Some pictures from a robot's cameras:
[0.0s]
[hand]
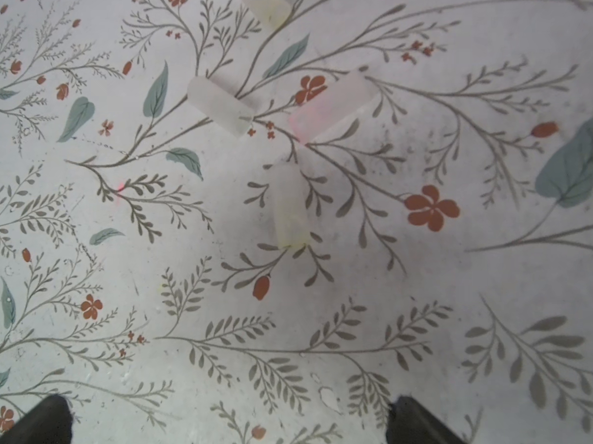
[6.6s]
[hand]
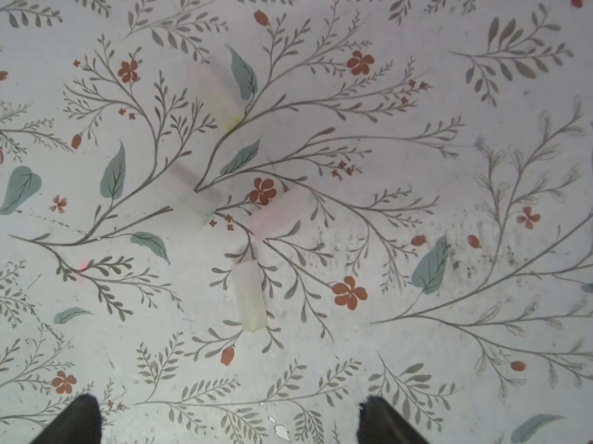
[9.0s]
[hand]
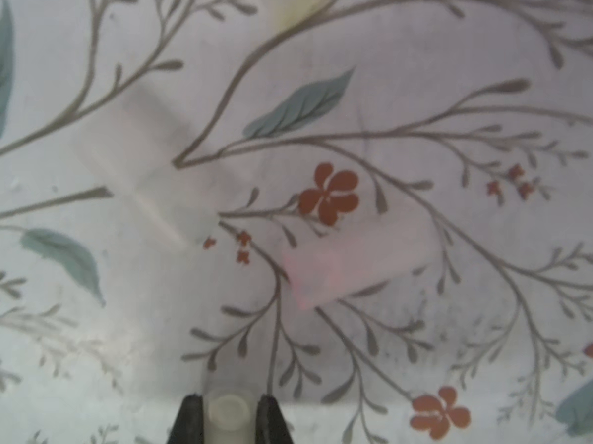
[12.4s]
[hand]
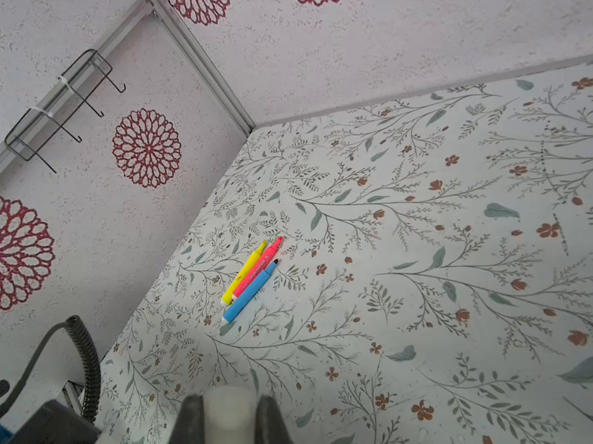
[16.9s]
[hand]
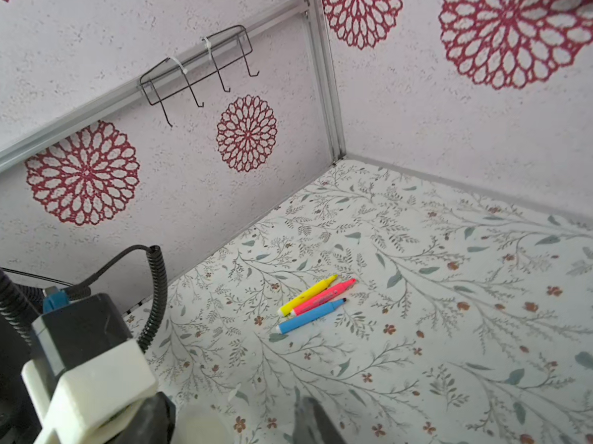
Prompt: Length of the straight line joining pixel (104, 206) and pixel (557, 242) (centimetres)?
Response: The direct distance between pixel (104, 206) and pixel (557, 242) works out to 77.8 cm.

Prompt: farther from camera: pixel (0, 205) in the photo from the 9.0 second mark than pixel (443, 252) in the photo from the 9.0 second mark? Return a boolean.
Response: false

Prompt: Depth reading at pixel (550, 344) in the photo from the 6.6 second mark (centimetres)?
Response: The distance from the camera to pixel (550, 344) in the photo from the 6.6 second mark is 22.1 cm.

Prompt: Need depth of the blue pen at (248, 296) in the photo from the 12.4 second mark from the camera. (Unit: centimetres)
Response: The camera is separated from the blue pen at (248, 296) in the photo from the 12.4 second mark by 50.5 cm.

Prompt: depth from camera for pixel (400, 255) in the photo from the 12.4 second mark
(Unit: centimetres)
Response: From the lens, pixel (400, 255) in the photo from the 12.4 second mark is about 43.2 cm away.

